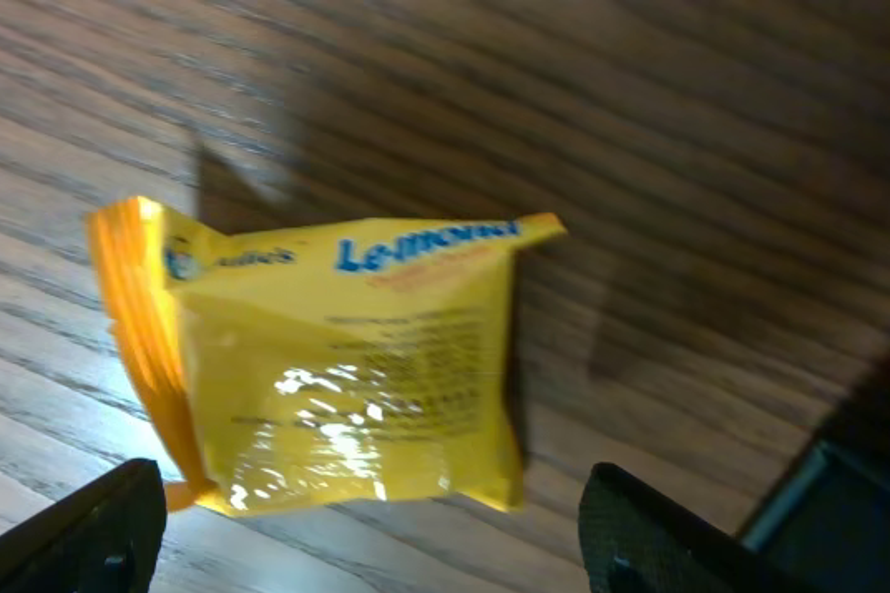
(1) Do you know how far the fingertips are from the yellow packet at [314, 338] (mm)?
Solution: 30 millimetres.
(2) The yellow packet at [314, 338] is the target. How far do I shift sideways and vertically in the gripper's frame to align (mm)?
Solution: 8 millimetres left, 28 millimetres up.
